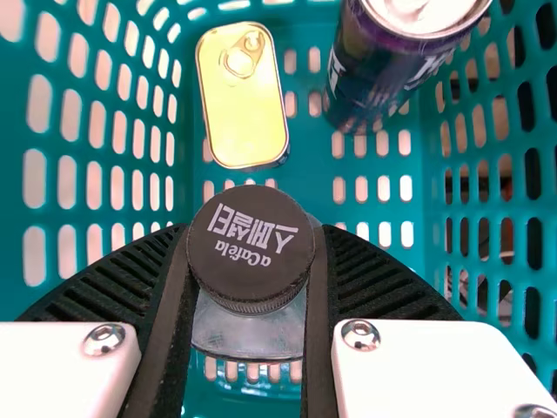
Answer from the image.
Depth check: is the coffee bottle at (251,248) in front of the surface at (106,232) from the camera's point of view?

yep

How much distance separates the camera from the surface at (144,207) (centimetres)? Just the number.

22.5

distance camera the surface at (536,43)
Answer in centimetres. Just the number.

15.8

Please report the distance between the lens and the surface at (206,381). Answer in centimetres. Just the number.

28.4

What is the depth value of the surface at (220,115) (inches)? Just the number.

9.3

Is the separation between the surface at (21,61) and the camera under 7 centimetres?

nope

